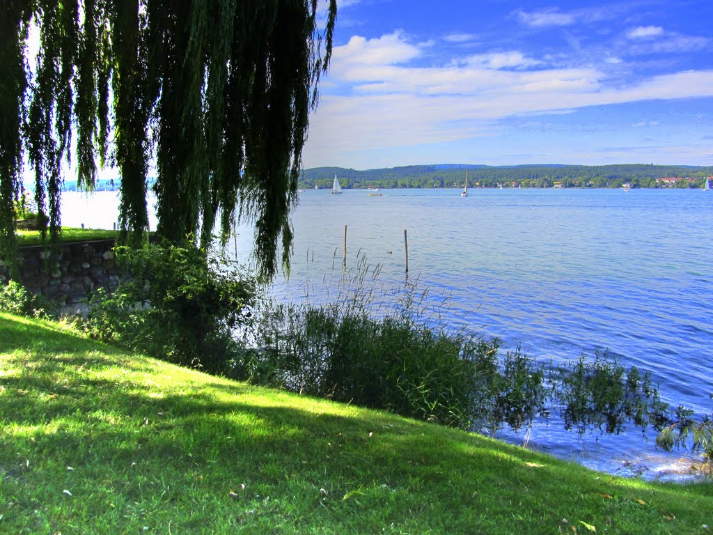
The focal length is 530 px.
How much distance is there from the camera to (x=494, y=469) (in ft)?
13.0

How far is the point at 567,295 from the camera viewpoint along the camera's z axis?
1977 cm

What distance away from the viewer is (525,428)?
847 cm

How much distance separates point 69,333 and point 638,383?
10073 mm

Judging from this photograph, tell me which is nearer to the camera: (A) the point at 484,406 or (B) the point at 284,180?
(B) the point at 284,180

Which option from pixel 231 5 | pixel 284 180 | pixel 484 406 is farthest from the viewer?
pixel 484 406

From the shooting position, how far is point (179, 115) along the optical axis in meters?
6.20

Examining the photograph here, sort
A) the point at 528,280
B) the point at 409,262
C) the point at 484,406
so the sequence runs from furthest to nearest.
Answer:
the point at 409,262 → the point at 528,280 → the point at 484,406

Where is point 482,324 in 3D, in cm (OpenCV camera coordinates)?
(360, 162, 1505)

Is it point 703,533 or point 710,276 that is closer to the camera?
point 703,533

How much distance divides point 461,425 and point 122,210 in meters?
5.30

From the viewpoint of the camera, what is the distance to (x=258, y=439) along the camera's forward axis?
3887mm

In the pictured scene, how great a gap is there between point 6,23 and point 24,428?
4.43 metres

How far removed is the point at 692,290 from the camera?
2105cm

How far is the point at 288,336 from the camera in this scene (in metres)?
8.83

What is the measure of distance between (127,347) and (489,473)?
5405 millimetres

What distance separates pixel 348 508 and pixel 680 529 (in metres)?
2.11

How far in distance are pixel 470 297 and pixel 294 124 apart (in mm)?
13218

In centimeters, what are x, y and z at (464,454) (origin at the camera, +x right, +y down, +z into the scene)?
(86, 150, 423)

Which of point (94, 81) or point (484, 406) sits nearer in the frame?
point (94, 81)

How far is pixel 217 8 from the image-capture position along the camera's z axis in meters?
5.90

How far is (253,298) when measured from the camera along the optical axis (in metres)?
7.57

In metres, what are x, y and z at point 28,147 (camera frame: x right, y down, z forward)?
(-3.70, -1.35, 5.96)
